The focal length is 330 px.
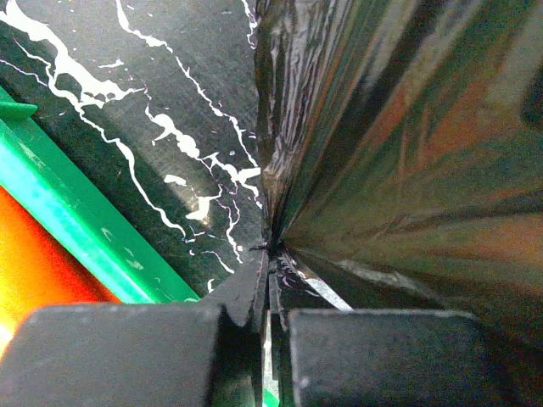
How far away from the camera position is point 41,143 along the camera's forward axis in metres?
0.150

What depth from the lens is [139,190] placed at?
0.576ft

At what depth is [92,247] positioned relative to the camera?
0.116 m

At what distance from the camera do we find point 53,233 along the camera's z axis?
0.114 metres

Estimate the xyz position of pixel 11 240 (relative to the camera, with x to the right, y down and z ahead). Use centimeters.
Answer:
(-8.8, 1.1, 11.0)

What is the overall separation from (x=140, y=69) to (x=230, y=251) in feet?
0.344

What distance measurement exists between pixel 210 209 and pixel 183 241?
0.94 inches

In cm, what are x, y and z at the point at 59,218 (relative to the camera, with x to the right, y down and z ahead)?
(-7.3, 0.4, 11.3)

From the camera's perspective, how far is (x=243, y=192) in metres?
0.180

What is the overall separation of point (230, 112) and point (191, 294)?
0.099m

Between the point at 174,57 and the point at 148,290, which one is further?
the point at 174,57

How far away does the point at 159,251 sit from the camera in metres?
0.183

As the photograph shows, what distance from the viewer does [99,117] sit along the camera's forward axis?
0.166 metres

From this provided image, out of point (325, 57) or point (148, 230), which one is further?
point (148, 230)

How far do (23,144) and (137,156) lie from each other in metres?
0.059

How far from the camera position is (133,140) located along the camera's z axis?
6.68 inches
